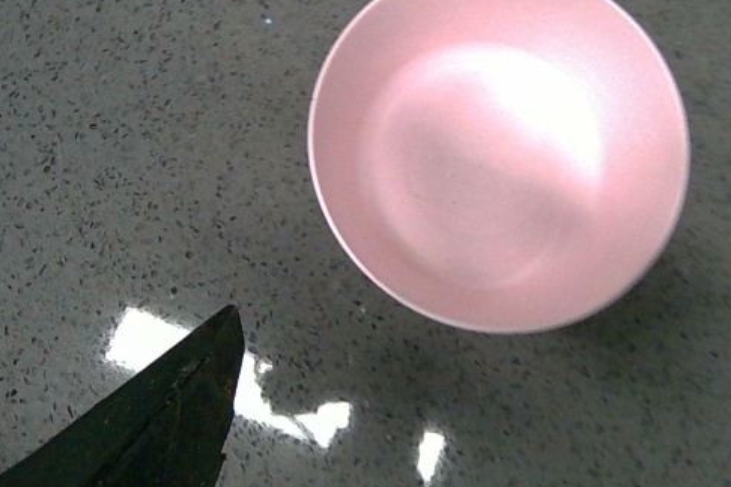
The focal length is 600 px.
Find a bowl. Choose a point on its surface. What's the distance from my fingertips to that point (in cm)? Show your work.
Where the fingertips would meet: pixel (476, 322), depth ≈ 10.0 cm
Bowl: pixel (500, 139), depth ≈ 23.2 cm
Ahead = object depth − fingertip depth = 23.2 − 10.0 = 13.2 cm
Right of the fingertips ≈ 1.9 cm
Down from the fingertips ≈ -4.1 cm
Distance = √(ahead² + right² + down²) = √(13.2² + 1.9² + (-4.1)²) = 14.0 cm
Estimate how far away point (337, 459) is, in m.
0.206
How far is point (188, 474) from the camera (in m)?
0.082
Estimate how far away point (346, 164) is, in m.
0.205
